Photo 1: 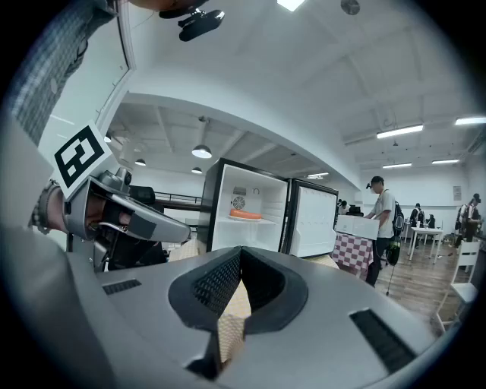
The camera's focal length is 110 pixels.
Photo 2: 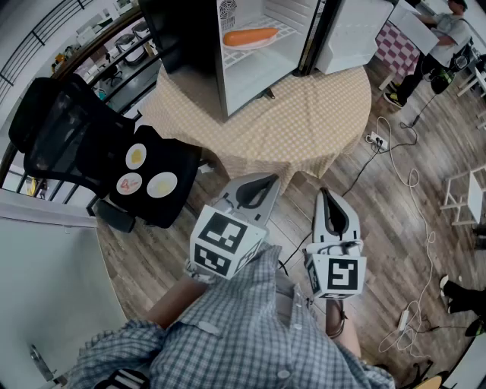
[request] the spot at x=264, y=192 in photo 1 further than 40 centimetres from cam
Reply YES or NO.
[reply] YES
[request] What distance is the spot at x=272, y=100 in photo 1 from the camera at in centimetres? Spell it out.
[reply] one hundred sixty-five centimetres
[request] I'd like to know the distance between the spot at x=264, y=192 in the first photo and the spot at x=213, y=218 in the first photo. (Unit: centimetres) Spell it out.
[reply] forty-six centimetres
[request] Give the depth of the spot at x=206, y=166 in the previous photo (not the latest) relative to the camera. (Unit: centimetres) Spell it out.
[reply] five hundred twenty-two centimetres
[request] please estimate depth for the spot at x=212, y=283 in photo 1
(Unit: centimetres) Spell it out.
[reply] six centimetres
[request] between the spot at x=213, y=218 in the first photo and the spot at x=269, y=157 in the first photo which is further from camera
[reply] the spot at x=269, y=157 in the first photo
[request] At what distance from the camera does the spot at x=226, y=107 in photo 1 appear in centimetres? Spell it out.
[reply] one hundred twenty-nine centimetres
